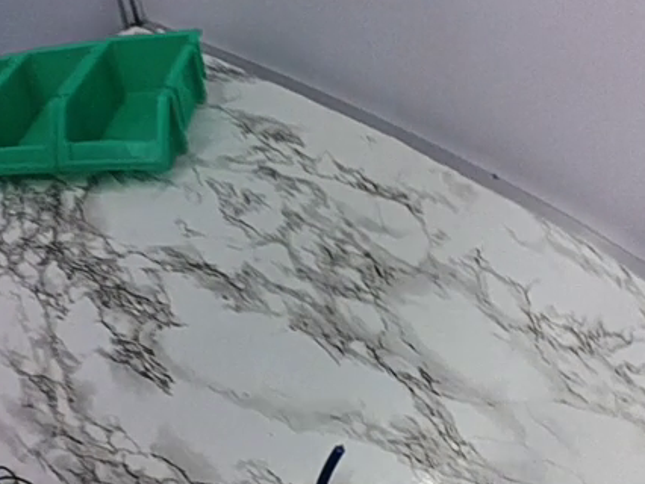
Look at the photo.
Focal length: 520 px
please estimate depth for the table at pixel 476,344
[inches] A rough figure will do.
About 14 inches

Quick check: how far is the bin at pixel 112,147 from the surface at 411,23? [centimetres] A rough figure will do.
About 30 centimetres

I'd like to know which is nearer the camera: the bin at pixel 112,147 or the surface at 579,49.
The surface at 579,49

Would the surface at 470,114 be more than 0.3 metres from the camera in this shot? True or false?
True

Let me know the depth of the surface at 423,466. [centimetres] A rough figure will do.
About 30 centimetres

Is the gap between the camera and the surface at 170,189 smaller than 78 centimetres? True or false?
True

